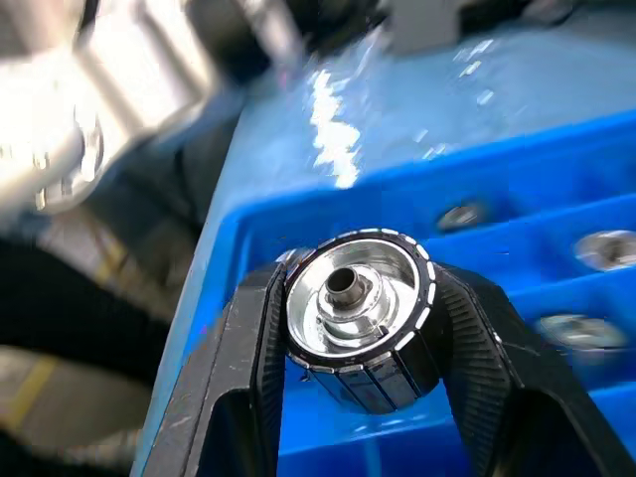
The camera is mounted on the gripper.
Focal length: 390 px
The blue tray near column 522, row 252 is where the metal roller has to end up. Which way does it move, left or right?
=> right
Is the metal roller positioned nearer to the camera than the blue tray near column 522, row 252, or farther away from it? Answer with closer or farther.
=> closer
if the fingers only open to 0.013 metres, is the metal roller too wide for them?
=> yes
